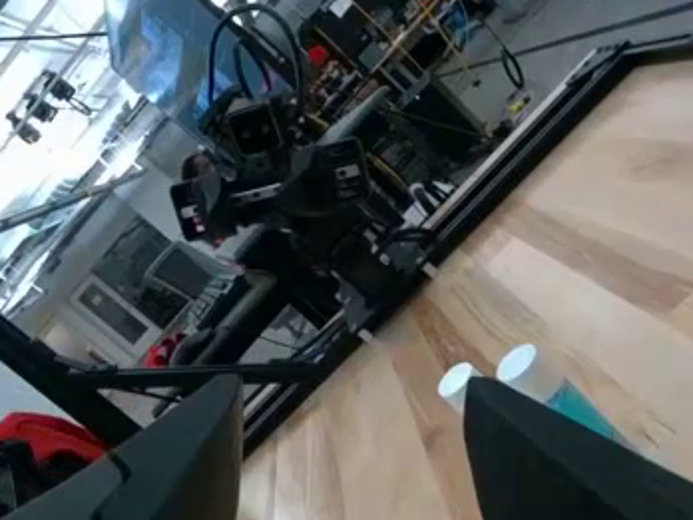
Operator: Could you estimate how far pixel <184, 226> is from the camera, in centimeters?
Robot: 60 cm
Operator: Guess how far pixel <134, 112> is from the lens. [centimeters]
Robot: 507 cm
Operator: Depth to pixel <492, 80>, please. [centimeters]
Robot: 493 cm
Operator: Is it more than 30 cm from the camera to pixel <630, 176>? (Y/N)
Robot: Y
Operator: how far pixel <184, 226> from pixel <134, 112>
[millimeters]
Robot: 4852 mm
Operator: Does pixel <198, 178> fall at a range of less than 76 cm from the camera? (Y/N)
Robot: Y
